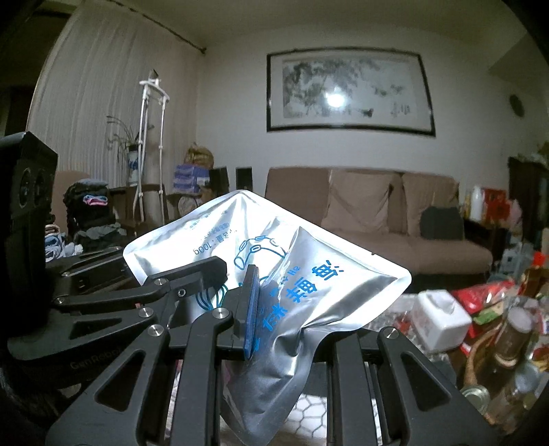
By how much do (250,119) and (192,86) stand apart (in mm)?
895

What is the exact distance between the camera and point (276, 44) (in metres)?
1.781

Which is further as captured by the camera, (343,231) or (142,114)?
(343,231)

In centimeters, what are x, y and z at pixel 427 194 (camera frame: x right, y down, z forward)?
(122.2, -20.4, 133.7)

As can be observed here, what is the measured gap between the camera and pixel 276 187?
6.179 feet

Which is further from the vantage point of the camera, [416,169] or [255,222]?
[416,169]

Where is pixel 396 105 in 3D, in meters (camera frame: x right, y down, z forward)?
(1.183, -1.092, 1.543)

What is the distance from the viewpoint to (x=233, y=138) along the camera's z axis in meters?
2.129

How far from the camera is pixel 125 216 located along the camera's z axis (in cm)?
117.6

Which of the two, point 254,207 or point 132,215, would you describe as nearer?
point 254,207

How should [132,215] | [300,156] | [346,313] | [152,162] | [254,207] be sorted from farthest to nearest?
[300,156]
[152,162]
[132,215]
[254,207]
[346,313]

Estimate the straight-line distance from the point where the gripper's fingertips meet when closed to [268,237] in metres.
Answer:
0.027

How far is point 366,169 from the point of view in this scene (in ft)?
5.457

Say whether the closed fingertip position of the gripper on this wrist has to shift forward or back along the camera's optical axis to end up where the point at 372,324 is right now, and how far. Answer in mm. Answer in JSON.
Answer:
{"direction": "forward", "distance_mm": 357}

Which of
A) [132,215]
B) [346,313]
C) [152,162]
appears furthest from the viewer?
[152,162]

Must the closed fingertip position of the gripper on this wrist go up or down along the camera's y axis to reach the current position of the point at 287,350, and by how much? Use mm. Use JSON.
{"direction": "down", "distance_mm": 19}

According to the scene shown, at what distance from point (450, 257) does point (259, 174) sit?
1.808 meters

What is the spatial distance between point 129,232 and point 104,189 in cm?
30.7

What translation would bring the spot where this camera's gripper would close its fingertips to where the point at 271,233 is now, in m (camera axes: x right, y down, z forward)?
(-0.002, -0.028, 0.012)

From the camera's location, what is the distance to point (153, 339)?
0.056 meters

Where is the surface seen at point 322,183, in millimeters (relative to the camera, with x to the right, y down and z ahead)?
(409, -303, 1693)

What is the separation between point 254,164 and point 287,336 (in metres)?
2.121

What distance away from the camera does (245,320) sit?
0.074 meters

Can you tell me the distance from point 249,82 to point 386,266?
2.434m

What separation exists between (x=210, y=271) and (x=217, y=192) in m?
2.042

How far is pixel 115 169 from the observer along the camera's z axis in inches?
51.58

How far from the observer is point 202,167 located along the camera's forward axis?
204.6 centimetres
